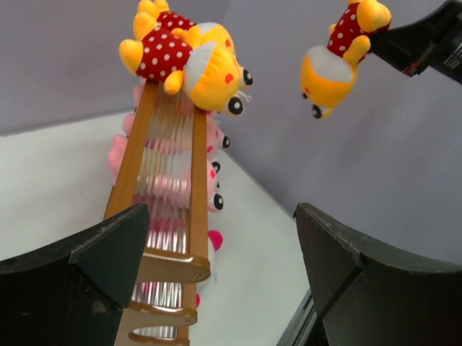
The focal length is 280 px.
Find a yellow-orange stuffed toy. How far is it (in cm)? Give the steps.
Location: (204, 70)
Edges: (131, 39), (238, 89)
Apparent size = √((238 - 131)² + (89 - 39)²) = 118 px
True size ≈ 17.3 cm
Depth = focal length × true size / apparent size = 280 × 17.3 / 118 = 41.1 cm
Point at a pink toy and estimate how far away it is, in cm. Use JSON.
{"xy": [170, 185], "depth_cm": 34.8}
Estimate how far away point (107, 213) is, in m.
0.272
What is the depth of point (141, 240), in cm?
13.9
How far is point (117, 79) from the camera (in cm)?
71.1
